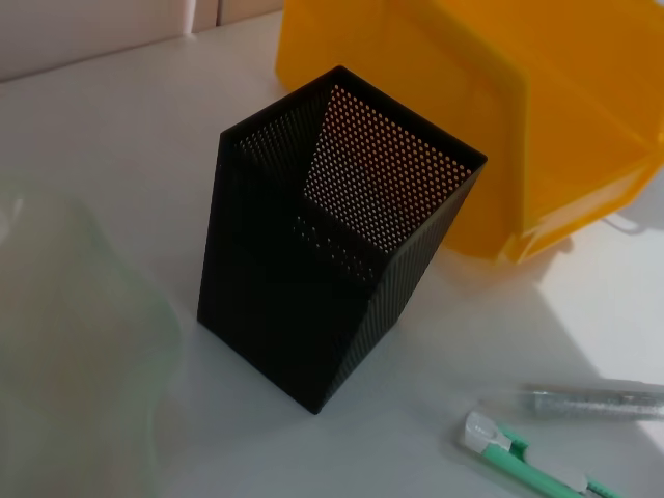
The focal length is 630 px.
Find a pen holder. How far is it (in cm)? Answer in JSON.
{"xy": [332, 240], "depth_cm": 20.4}
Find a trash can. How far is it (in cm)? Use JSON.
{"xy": [498, 104], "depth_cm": 27.4}
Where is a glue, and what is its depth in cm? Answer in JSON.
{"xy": [592, 399], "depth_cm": 29.8}
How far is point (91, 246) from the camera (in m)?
0.30
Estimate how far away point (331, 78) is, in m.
0.25
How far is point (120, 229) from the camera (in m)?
0.31
